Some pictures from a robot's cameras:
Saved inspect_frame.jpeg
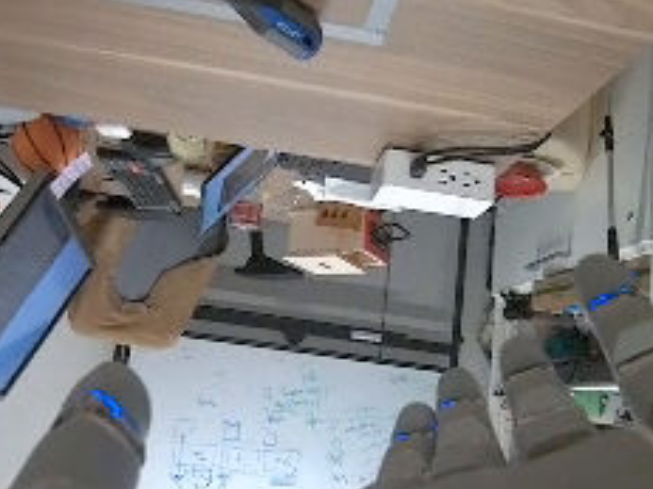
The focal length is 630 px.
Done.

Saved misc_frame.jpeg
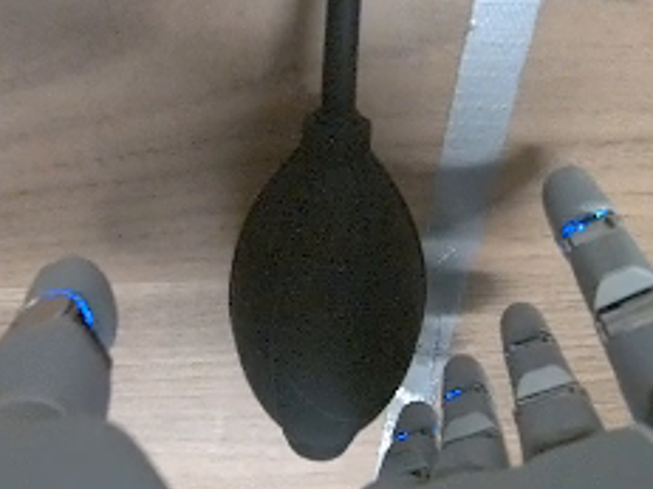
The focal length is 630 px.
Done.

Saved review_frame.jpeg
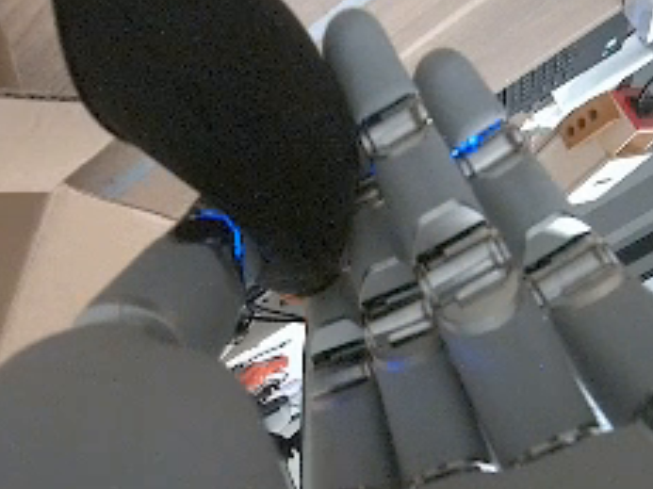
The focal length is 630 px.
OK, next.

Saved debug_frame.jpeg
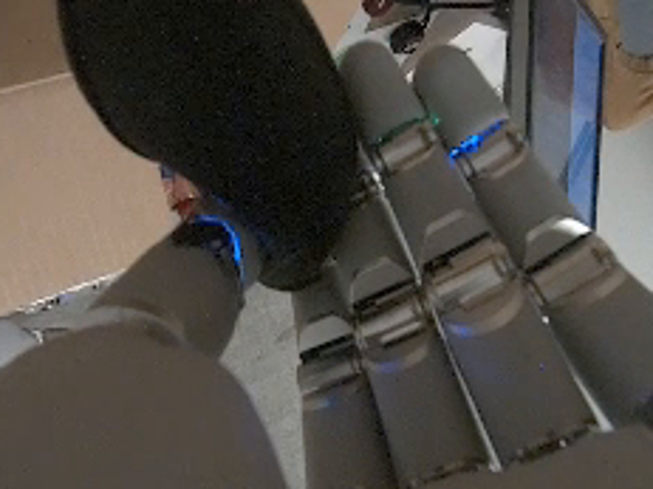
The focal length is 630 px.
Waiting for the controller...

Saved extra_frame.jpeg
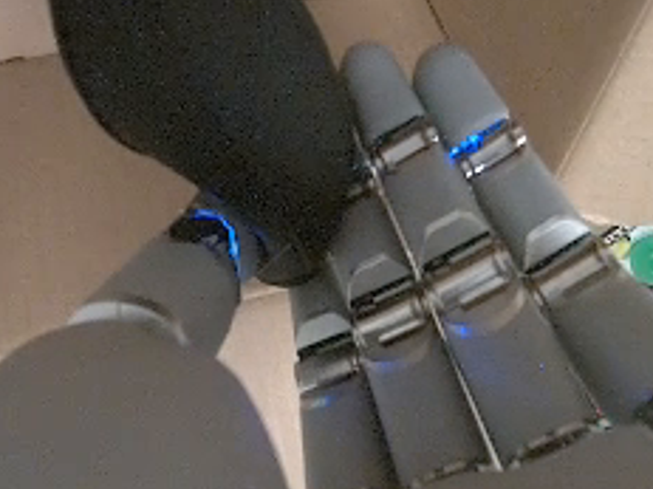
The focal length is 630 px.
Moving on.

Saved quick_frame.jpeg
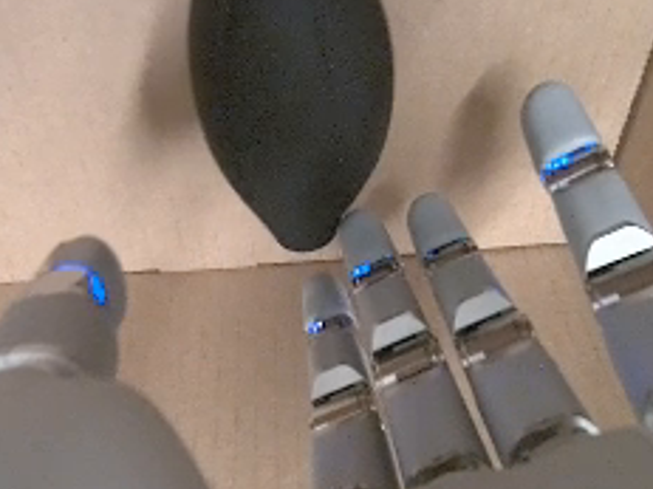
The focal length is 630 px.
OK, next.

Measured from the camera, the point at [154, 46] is 0.19 meters away.
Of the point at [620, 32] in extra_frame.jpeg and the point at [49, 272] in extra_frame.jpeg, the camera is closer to the point at [620, 32] in extra_frame.jpeg.
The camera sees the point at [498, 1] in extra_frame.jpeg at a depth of 0.23 meters.
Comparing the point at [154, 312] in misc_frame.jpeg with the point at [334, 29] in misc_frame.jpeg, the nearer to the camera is the point at [334, 29] in misc_frame.jpeg.
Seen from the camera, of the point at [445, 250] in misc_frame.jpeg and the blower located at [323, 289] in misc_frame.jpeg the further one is the point at [445, 250] in misc_frame.jpeg.
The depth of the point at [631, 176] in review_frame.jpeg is 2.15 meters.
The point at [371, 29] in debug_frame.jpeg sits 1.14 meters from the camera.
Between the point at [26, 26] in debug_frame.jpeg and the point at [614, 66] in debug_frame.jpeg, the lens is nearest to the point at [26, 26] in debug_frame.jpeg.
